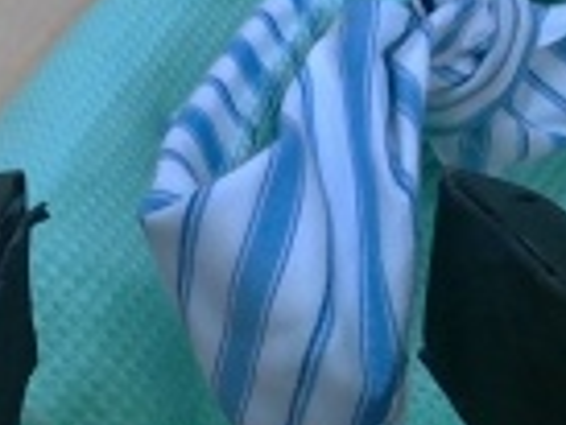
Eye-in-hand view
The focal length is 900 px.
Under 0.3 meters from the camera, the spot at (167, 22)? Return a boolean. true
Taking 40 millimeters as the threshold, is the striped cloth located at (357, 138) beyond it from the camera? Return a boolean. true
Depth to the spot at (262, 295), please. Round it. 9 centimeters
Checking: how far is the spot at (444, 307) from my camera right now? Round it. 10 centimeters
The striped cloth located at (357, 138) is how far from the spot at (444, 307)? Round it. 2 centimeters
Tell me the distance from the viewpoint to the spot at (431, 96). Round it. 12 centimeters
